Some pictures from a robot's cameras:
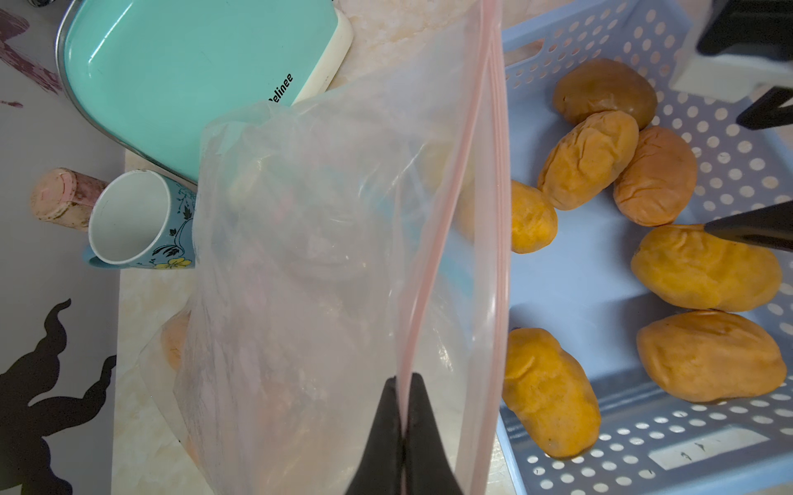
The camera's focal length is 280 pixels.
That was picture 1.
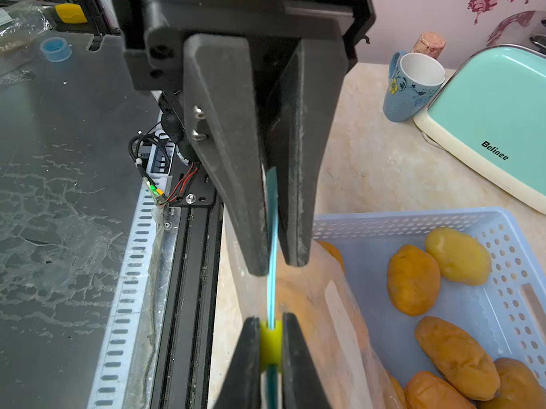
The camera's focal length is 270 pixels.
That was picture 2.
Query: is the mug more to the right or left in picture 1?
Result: left
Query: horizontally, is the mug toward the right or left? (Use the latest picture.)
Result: right
